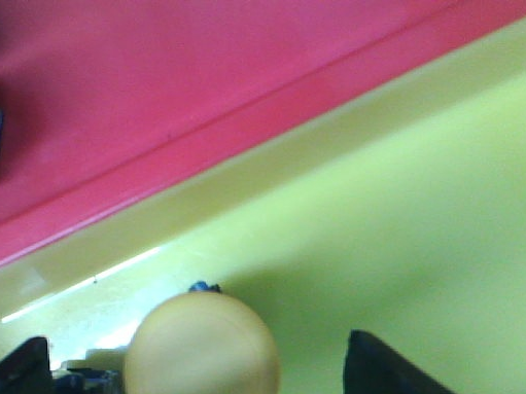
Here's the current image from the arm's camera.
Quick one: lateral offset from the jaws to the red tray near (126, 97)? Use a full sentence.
Laterally, the red tray lies away from the gripper tips by 3.4 centimeters left.
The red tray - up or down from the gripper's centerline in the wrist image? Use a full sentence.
To face the red tray head-on, the arm should shift in its camera frame up.
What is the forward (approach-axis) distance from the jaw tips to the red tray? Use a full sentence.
For the fingertips to be even with the red tray, the arm must advance 11.9 centimeters.
